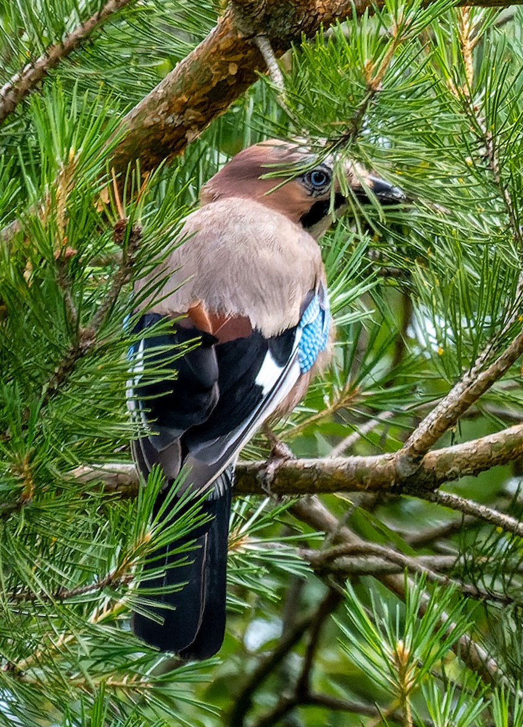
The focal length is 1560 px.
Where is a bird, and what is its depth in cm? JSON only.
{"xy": [233, 357], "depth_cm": 84.8}
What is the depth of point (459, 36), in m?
0.72
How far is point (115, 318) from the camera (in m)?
0.63
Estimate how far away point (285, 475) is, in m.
0.83
